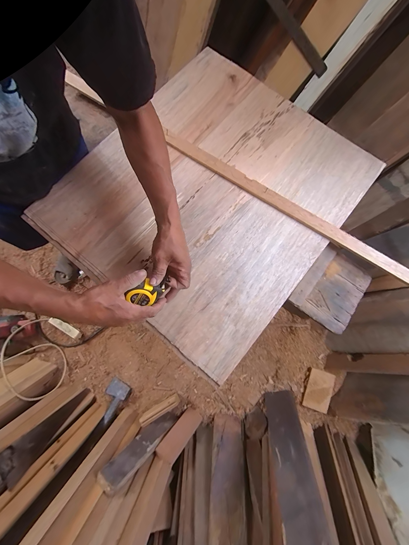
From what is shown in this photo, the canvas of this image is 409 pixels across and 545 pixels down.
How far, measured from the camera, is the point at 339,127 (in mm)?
677

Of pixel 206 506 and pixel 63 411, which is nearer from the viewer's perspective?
pixel 206 506

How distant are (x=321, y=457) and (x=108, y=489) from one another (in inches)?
30.68

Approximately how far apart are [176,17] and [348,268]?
93.5 centimetres

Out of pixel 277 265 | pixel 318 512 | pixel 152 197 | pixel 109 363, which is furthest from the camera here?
pixel 109 363

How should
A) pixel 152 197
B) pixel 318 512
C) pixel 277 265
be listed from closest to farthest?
pixel 152 197 → pixel 277 265 → pixel 318 512

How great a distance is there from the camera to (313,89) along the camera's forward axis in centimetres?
68.2

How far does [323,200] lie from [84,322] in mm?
611

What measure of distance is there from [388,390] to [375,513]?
398mm

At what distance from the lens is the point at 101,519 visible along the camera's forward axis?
2.112 ft

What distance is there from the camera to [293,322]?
105.4 cm

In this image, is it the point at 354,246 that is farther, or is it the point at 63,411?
the point at 63,411

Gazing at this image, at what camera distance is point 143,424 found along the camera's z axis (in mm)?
934

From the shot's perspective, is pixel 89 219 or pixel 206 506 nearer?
pixel 89 219

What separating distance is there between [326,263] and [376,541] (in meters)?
0.860

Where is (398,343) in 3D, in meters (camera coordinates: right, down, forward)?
(0.705, 0.259, 0.813)

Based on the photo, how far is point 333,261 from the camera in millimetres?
571

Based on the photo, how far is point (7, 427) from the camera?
78.7 cm

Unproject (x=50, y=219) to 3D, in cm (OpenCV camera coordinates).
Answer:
(-37.4, -12.9, 54.4)

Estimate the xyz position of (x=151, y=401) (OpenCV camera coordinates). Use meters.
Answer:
(-0.252, 0.611, 1.061)

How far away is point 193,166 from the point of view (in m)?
0.583

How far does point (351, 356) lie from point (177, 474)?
2.795 feet

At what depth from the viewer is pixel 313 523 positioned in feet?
1.923
